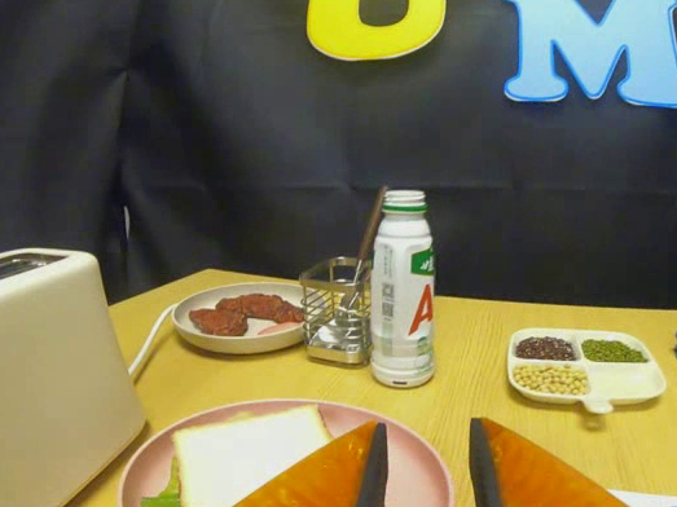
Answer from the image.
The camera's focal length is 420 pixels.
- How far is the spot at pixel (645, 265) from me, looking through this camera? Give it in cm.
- Roughly 61.8 cm.
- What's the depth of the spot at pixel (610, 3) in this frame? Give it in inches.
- The spot at pixel (610, 3) sits about 21.0 in away.
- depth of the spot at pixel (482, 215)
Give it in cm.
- 71.0 cm.
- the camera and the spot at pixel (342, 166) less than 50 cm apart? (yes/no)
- No
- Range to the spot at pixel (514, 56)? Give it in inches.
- Looks like 24.8 in.
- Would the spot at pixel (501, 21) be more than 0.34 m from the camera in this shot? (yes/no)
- Yes
